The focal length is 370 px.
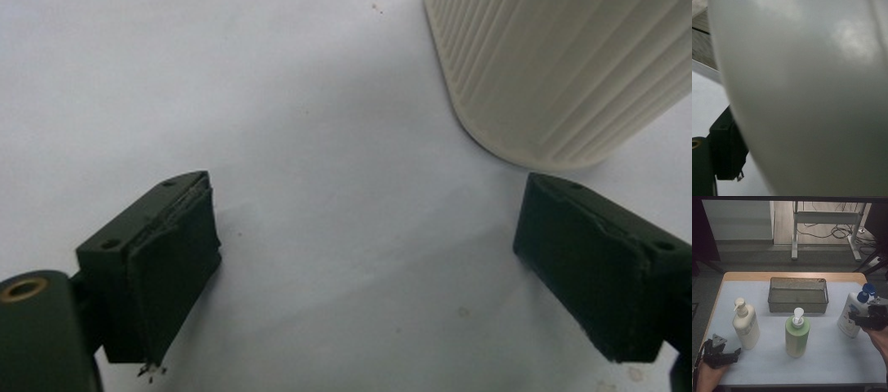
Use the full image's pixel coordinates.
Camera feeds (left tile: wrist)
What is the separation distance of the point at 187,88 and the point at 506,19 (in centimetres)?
10.1

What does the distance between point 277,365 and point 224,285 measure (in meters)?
0.026

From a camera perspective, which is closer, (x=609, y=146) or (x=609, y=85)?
(x=609, y=85)

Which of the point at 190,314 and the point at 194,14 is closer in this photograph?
the point at 190,314

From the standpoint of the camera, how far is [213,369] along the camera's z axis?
0.091m

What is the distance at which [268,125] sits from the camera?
0.120 metres

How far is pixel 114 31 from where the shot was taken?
136 millimetres

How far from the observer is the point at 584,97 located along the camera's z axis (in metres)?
0.089

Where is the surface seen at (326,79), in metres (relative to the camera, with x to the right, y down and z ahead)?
(-0.007, -0.040, 0.128)

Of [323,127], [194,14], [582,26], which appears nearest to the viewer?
[582,26]

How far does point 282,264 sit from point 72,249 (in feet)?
0.198

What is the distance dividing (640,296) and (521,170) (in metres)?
0.059

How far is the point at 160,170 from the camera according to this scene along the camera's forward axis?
0.371 feet

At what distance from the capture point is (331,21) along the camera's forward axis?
139 mm

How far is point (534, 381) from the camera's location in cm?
9.0

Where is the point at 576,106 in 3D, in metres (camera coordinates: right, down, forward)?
(0.058, -0.022, 0.092)

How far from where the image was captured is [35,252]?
10.2 centimetres
